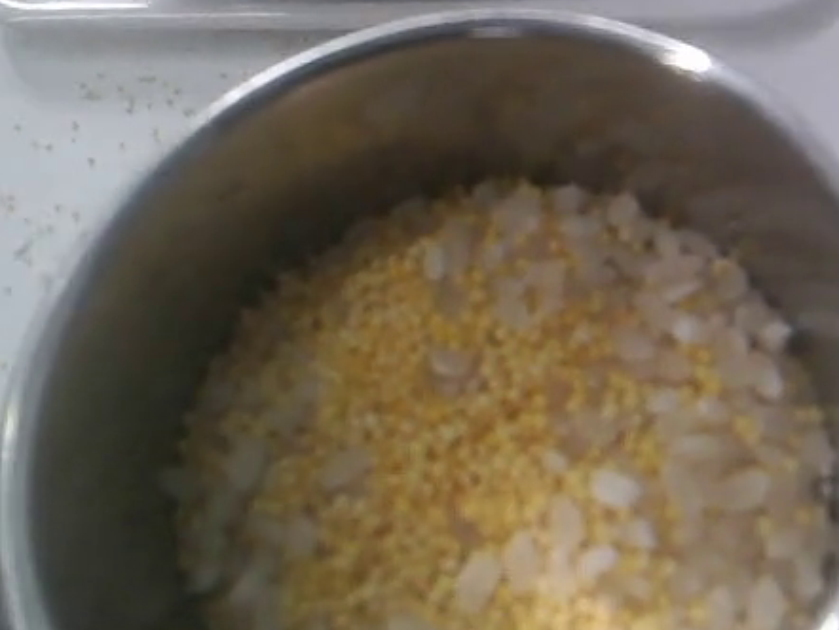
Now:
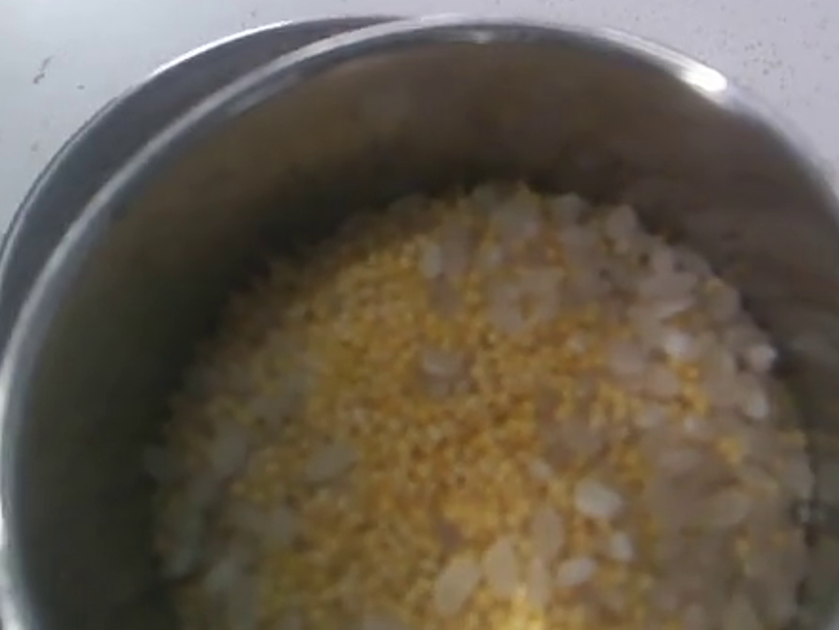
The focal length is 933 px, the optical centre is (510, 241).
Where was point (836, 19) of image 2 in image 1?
out of view
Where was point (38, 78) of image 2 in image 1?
out of view
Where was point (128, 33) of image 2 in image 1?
out of view
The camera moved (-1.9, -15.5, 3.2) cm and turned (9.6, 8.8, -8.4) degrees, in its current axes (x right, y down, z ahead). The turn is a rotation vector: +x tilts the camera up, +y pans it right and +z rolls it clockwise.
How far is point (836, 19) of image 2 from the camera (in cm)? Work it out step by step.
Match in image 1: out of view, so can't triangulate
Estimated depth: about 45.9 cm
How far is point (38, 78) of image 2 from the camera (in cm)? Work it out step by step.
Match in image 1: out of view, so can't triangulate
Estimated depth: about 36.7 cm
